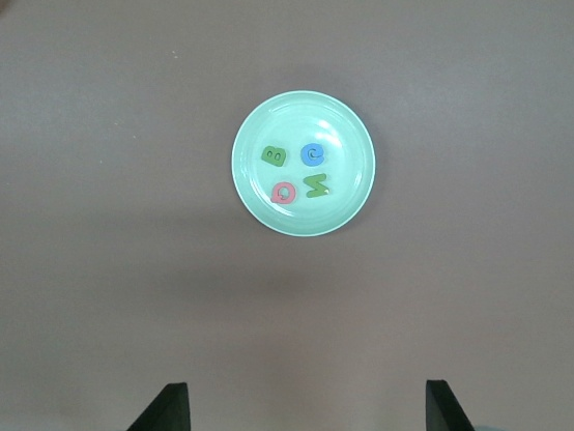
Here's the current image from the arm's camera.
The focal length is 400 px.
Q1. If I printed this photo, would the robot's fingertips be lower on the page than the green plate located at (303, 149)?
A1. yes

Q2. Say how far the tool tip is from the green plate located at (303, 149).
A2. 44.8 centimetres

